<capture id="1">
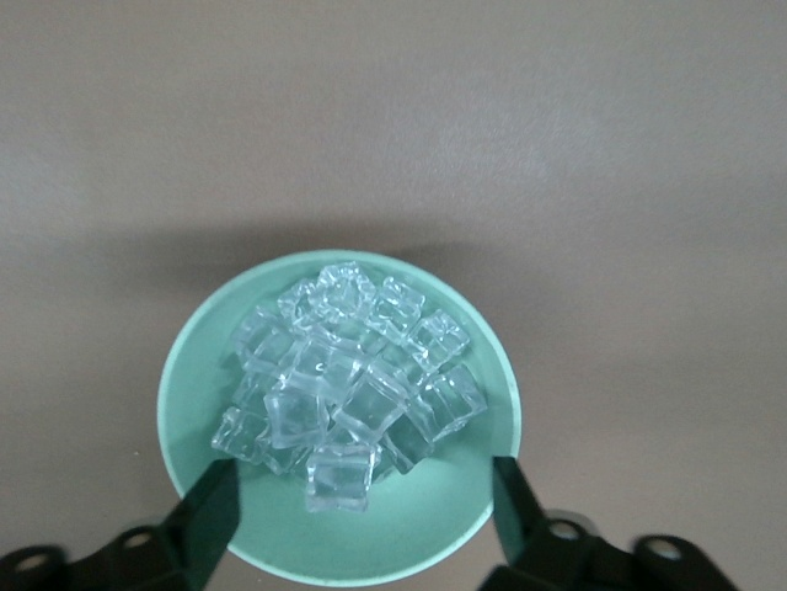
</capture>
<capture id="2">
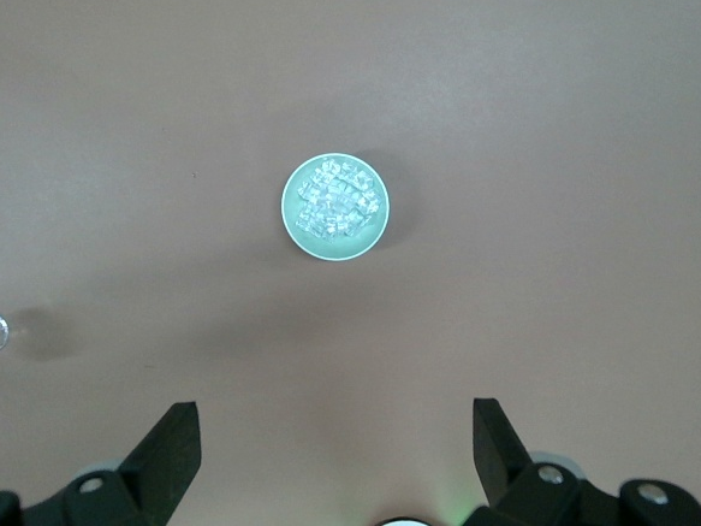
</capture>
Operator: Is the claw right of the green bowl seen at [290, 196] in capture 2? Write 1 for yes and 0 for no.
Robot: 1
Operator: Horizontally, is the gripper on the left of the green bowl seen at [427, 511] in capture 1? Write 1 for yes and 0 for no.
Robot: 1
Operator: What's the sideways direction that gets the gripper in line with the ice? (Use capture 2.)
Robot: left
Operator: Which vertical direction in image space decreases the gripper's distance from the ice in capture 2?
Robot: up
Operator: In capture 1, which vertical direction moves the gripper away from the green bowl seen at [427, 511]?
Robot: up
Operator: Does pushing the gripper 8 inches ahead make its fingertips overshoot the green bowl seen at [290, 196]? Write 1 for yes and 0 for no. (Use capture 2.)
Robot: 0
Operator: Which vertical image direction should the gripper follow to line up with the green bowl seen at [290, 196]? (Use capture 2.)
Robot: up
